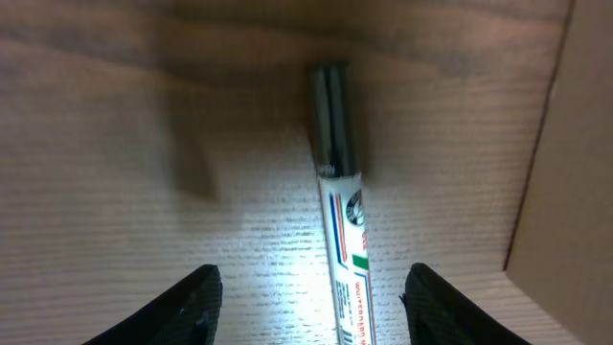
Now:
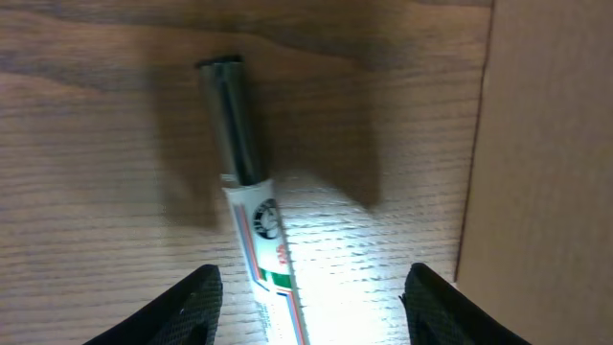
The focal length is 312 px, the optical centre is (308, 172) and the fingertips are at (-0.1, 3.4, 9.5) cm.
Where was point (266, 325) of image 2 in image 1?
[345, 302]
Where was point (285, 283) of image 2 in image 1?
[364, 265]
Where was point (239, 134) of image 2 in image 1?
[339, 131]
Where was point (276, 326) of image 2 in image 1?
[353, 303]
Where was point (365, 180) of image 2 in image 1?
[436, 176]
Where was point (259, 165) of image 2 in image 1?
[353, 159]
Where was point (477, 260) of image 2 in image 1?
[530, 251]
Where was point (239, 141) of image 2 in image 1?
[338, 137]
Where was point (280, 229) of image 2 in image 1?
[364, 217]
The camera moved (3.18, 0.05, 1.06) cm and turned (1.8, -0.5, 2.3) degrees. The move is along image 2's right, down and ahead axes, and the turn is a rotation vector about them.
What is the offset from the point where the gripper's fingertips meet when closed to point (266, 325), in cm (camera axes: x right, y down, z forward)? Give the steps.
In image 1: (345, 302)
Lens distortion: small
Corrected for the turn = (345, 302) rotated by (-1.8, 0.5, -2.3) degrees = (354, 312)
Disparity in x = 354 − 266 = 88 px
Pixels from centre = 354 − 308 = 46 px
Depth = (focal length × move right − pixels from centre × move ahead) ÷ disparity = (312 × 3.18 − 46 × 1.06) ÷ 88 = (992.16 − 48.76) ÷ 88 = 943.4 ÷ 88 = 10.7 cm
Right of the camera = (x − centre x) × depth ÷ focal length = (266 − 308) × 10.7 ÷ 312 = -1.4 cm
Down from the camera = (y − centre y) × depth ÷ focal length = (325 − 172) × 10.7 ÷ 312 = 5.2 cm
Offset = (right, down, depth) − fingertips = (-1.4, 5.2, 10.7) − (-0.1, 3.4, 9.5) = (-1.3, 1.8, 1.2) cm
Would closing now pinch that exact spot? no
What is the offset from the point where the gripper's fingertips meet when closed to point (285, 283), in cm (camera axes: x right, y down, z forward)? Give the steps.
In image 1: (364, 265)
Lens distortion: small
Corrected for the turn = (364, 265) rotated by (-1.8, 0.5, -2.3) degrees = (371, 274)
Disparity in x = 371 − 285 = 86 px
Pixels from centre = 371 − 308 = 63 px
Depth = (focal length × move right − pixels from centre × move ahead) ÷ disparity = (312 × 3.18 − 63 × 1.06) ÷ 86 = (992.16 − 66.78) ÷ 86 = 925.38 ÷ 86 = 10.8 cm
Right of the camera = (x − centre x) × depth ÷ focal length = (285 − 308) × 10.8 ÷ 312 = -0.8 cm
Down from the camera = (y − centre y) × depth ÷ focal length = (283 − 172) × 10.8 ÷ 312 = 3.8 cm
Offset = (right, down, depth) − fingertips = (-0.8, 3.8, 10.8) − (-0.1, 3.4, 9.5) = (-0.7, 0.4, 1.3) cm
Would closing now pinch that exact spot? maybe
